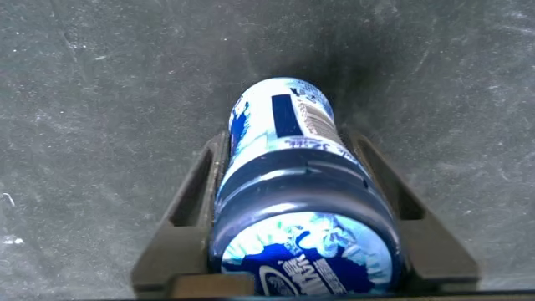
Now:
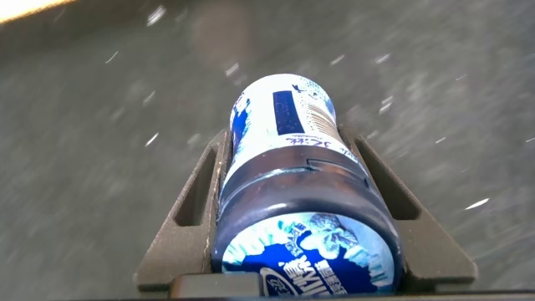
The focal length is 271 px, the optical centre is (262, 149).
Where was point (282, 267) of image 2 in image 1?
moved
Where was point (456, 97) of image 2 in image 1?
out of view
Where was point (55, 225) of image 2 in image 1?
[263, 39]
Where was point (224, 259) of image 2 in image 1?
on the gripper
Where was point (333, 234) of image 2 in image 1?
moved
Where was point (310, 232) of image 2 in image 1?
moved
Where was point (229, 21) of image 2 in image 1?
out of view
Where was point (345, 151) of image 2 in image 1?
on the gripper
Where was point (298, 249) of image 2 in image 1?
moved
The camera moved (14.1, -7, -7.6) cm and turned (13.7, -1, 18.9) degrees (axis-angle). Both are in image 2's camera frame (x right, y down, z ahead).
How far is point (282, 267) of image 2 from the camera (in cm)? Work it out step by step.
Match in image 1: it moved, so can't triangulate
Depth ≈ 6.0 cm
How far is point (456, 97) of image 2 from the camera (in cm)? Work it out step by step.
Match in image 1: out of view, so can't triangulate
Depth ≈ 22.4 cm
